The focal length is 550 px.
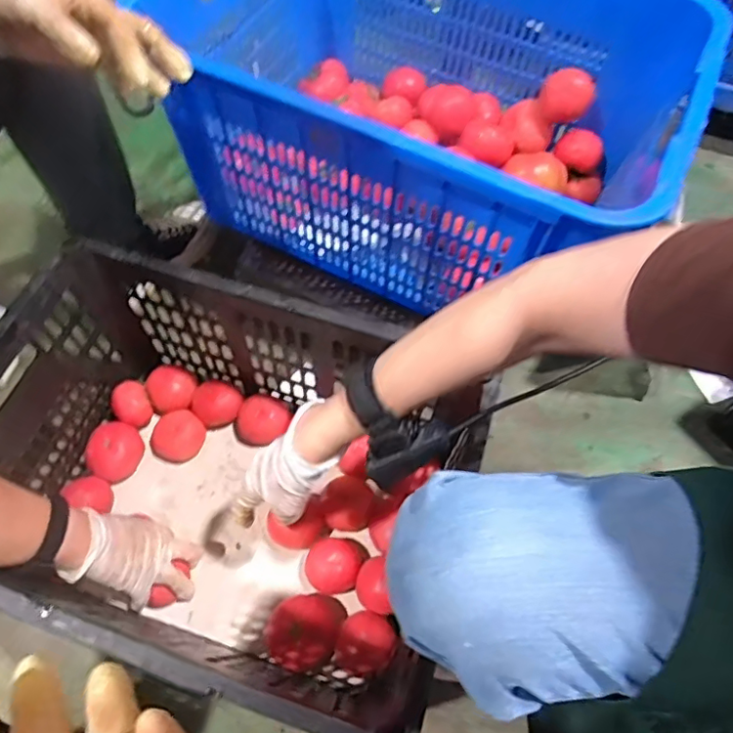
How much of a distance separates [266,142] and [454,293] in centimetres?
29.5

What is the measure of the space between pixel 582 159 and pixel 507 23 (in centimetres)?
22.3

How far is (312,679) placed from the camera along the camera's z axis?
653 mm

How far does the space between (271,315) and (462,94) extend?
0.48m

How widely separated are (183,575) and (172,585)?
0.055 feet

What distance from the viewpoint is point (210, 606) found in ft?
2.30

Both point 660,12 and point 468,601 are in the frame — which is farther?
point 660,12

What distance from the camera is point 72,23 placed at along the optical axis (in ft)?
1.42

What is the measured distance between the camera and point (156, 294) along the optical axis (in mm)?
669

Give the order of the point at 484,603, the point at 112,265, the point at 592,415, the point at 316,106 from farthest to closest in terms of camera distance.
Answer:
the point at 592,415 > the point at 112,265 > the point at 316,106 > the point at 484,603

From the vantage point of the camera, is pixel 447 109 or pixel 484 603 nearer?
pixel 484 603

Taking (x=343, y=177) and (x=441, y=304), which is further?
(x=441, y=304)

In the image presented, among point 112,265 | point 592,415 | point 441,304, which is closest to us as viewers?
point 112,265

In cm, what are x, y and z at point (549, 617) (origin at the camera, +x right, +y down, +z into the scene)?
(9.4, 12.8, 28.0)

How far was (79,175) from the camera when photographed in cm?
73.1

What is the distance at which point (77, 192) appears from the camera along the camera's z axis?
0.74 meters

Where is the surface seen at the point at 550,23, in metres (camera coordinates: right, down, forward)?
(0.257, -0.478, 0.763)

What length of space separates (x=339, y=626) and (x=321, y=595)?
0.152 ft

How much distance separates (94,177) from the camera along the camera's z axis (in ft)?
2.44

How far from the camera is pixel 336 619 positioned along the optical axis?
0.66 m

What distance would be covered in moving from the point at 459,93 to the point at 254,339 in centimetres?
49.3

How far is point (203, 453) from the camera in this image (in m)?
0.80

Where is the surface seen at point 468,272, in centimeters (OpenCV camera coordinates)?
(12.3, -11.4, 66.1)
